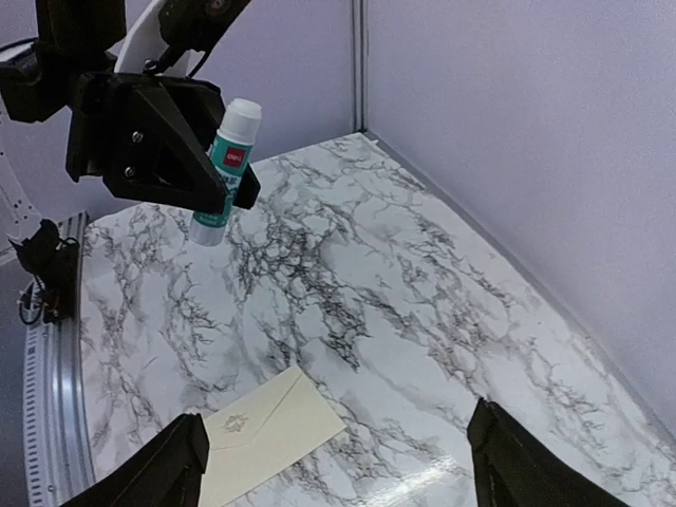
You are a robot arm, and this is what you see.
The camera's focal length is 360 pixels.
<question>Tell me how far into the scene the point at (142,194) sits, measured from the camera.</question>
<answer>17.9 centimetres</answer>
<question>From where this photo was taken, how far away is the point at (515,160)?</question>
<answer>51.9 centimetres</answer>
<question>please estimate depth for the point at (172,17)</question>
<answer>15.0 centimetres</answer>
